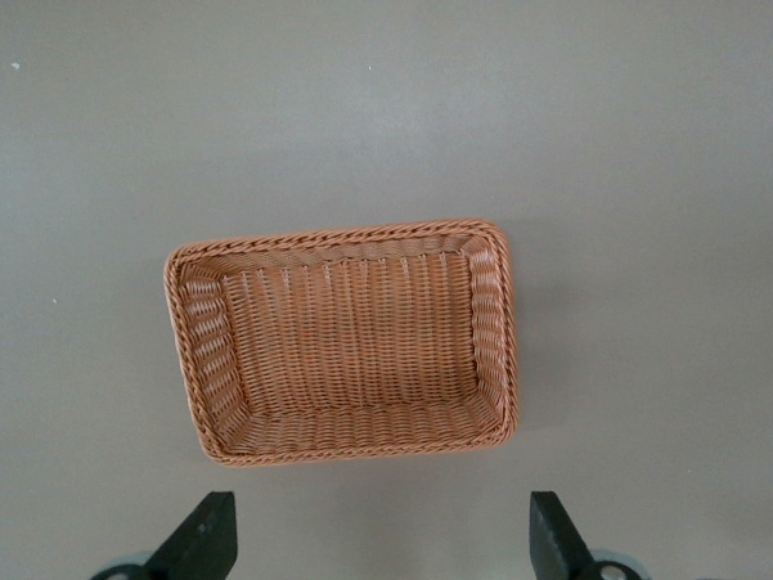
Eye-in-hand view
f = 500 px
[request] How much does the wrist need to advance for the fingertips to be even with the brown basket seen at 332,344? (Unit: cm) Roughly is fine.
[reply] 40 cm
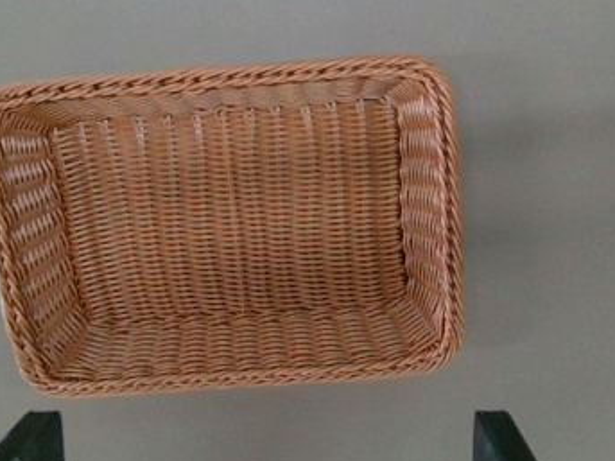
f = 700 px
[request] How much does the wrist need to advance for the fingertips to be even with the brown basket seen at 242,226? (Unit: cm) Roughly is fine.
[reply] 40 cm
